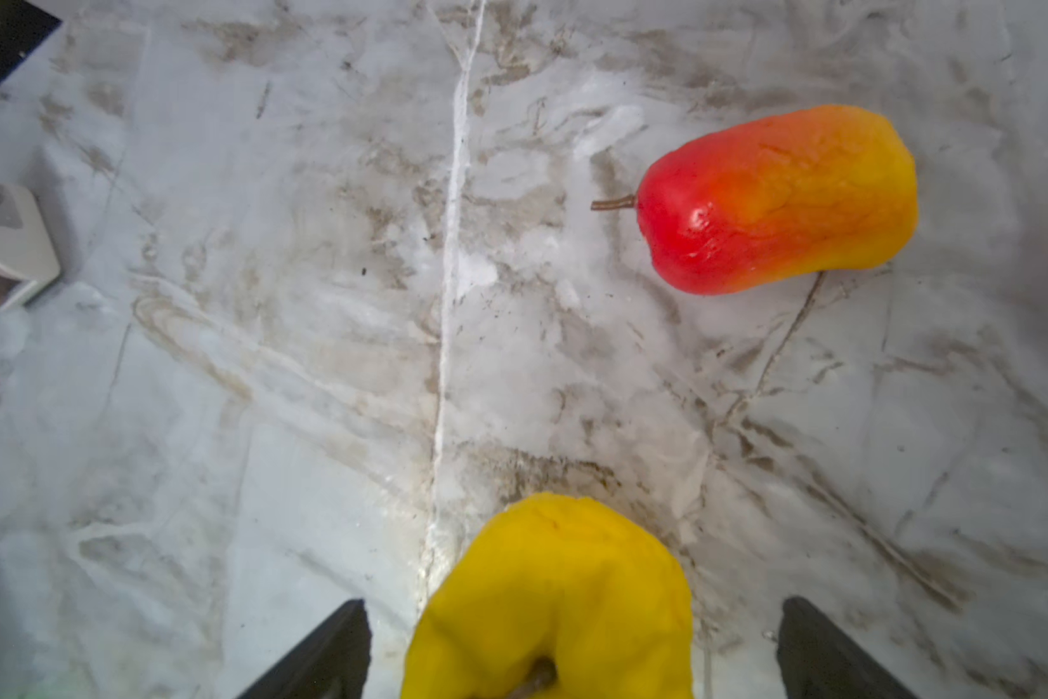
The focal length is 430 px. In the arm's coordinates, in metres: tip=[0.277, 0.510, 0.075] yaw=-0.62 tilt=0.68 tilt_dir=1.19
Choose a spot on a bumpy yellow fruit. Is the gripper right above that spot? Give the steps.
Bumpy yellow fruit: pixel (566, 585)
Going straight down, the gripper lands at: (571, 619)
Offset right in the picture ≈ 0.001 m
Offset up in the picture ≈ 0.009 m
Picture right, in the arm's axes = (cos(yaw), sin(yaw)) = (cos(-0.62), sin(-0.62)) = (0.814, -0.581)
Picture up, in the arm's axes = (-sin(yaw), cos(yaw)) = (0.581, 0.814)
Move = offset right × picture right + offset up × picture up = 0.001 × (0.814, -0.581) + 0.009 × (0.581, 0.814) = (0.006, 0.007) m
Target = tip + move = (0.277, 0.510) + (0.006, 0.007) = (0.283, 0.517) m
Length of the move = √(0.006² + 0.007²) = 0.009 m
Lined up (within 0.02 m)? 0.009 < 0.02, so yes
